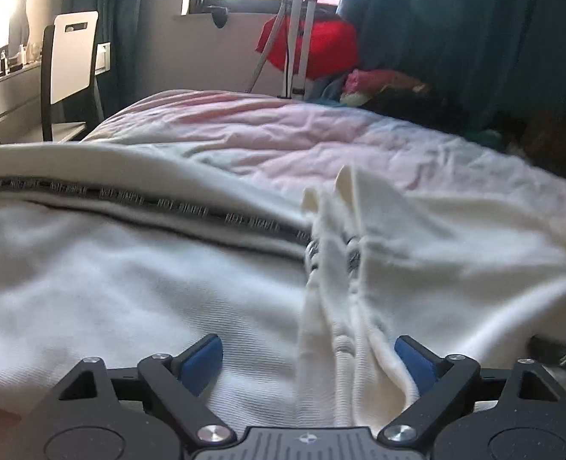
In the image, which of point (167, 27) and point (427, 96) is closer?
point (427, 96)

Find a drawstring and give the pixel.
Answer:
(340, 309)

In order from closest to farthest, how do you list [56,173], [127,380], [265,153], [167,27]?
[127,380] < [56,173] < [265,153] < [167,27]

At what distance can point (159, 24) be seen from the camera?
4.553 feet

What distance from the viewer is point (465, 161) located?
509 mm

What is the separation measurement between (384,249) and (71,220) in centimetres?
24.2

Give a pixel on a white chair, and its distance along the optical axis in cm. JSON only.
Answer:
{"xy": [71, 65], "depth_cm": 94.5}

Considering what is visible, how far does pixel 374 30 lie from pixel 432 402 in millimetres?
1615

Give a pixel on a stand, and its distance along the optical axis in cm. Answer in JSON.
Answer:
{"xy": [291, 45], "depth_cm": 98.3}

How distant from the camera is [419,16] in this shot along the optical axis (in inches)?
47.07

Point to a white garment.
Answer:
[114,274]

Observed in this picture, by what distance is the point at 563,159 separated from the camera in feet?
2.991

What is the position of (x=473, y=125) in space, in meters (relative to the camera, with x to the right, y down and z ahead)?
(0.761, -0.448, 1.087)

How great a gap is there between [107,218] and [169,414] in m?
0.204

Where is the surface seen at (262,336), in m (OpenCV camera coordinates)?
(-0.012, 0.058, 0.168)

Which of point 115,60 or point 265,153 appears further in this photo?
point 115,60

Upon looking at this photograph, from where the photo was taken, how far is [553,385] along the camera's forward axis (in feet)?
0.195

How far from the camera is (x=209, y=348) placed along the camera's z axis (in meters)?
0.122

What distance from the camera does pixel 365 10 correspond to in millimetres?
1225

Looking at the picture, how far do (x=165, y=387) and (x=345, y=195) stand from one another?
8.70 inches

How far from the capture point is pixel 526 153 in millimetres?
1200
